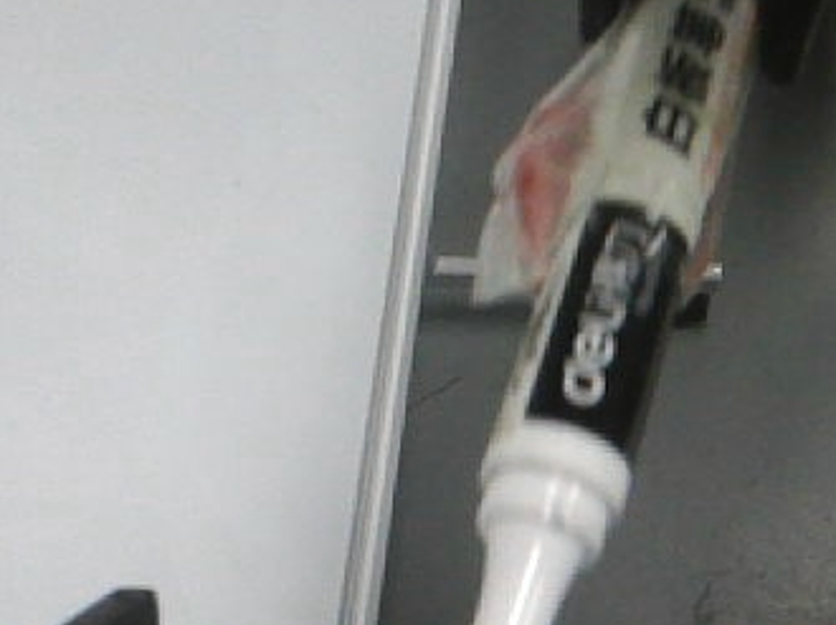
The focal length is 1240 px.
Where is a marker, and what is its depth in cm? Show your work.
Location: (556, 471)
Endpoints: (520, 353), (649, 391)
Span in the image = √((649 − 520)² + (391 − 353)²) = 134 px
Real span ≈ 1.4 cm
Depth = focal length × real span ÷ span in the image = 1240 × 1.4 ÷ 134 = 13.0 cm
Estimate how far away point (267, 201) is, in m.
0.452
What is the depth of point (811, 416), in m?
1.200
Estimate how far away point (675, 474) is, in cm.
118.2
